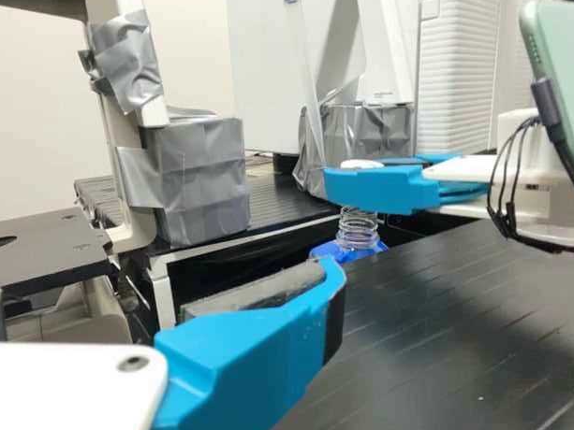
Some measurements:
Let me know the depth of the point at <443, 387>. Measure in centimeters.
The distance between the lens and the point at <443, 387> is 19.3cm.

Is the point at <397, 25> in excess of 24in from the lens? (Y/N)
N

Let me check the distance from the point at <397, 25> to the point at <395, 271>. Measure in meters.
The direct distance between the point at <397, 25> and the point at <395, 271> works out to 0.300m.

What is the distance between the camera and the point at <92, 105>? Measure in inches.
The point at <92, 105> appears at a camera distance of 36.5in.

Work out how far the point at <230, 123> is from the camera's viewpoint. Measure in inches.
The point at <230, 123> is at a depth of 15.2in.

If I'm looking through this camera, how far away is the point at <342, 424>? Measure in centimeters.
The camera sees the point at <342, 424> at a depth of 17.4cm.

